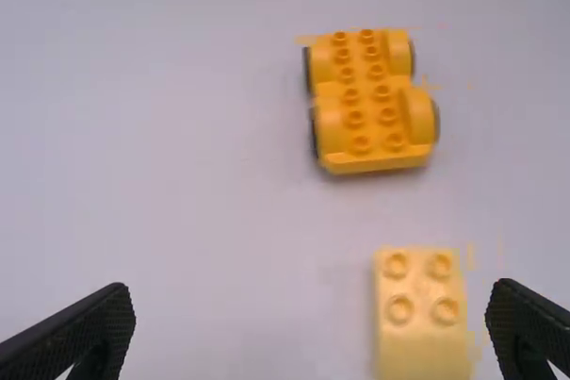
To line up with the yellow studded plastic block @ (424, 339), the gripper must shift right.
On the wrist cam picture, the yellow studded plastic block @ (424, 339) is away from where the fingers aim, vertically, by 3.7 centimetres down.
Moving straight along its axis, the tool tip reaches the level of the yellow studded plastic block @ (424, 339) after 1.8 centimetres.
